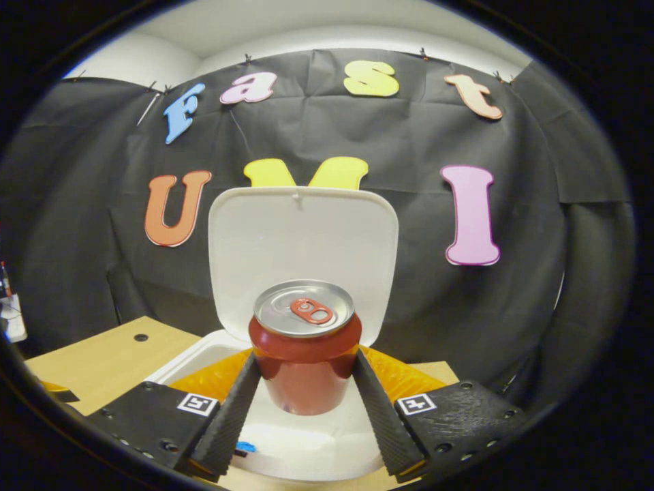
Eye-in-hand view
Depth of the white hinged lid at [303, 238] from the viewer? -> Around 0.205 m
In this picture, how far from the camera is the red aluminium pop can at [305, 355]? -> Around 0.092 m
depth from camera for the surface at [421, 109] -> Around 0.513 m
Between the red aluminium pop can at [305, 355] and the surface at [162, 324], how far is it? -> Around 0.852 m
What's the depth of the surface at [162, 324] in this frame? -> Around 0.608 m
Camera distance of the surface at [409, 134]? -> Around 0.522 m
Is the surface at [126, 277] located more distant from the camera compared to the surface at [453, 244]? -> Yes
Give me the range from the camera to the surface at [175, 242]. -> Around 0.596 m
